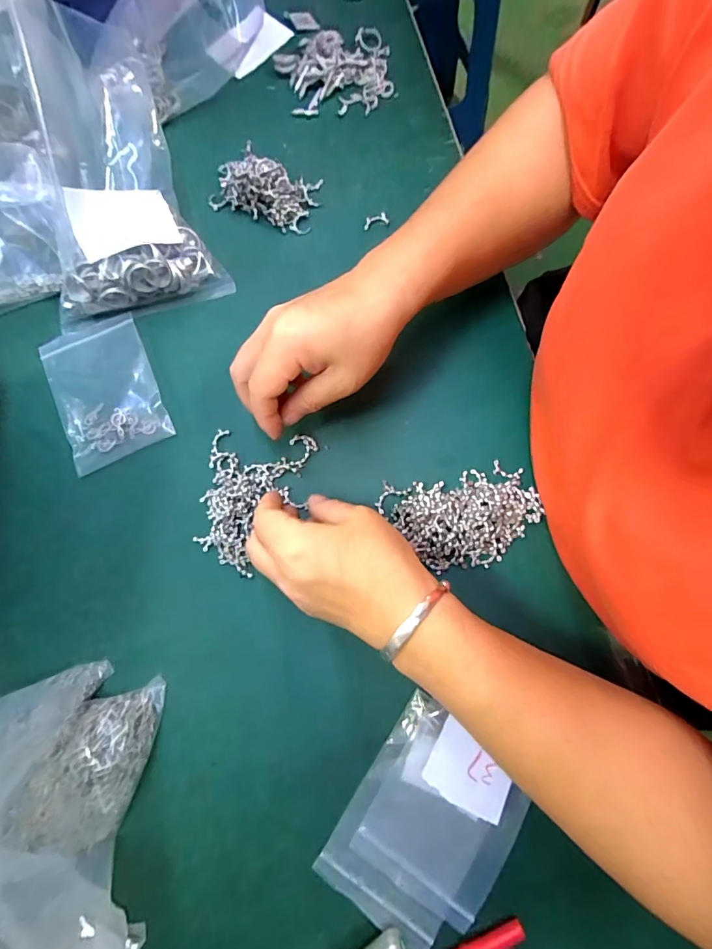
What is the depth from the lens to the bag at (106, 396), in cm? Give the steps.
Opposite edges: (81, 328), (128, 455)
Actual size parallel to the image plane: about 10.7 cm
Size in pixels = sqrt((128 - 81)^2 + (455 - 328)^2) = 135 px
Focal length: about 430 px
Depth = focal length * actual size / size in pixels = 430 * 10.7 / 135 = 34.1 cm
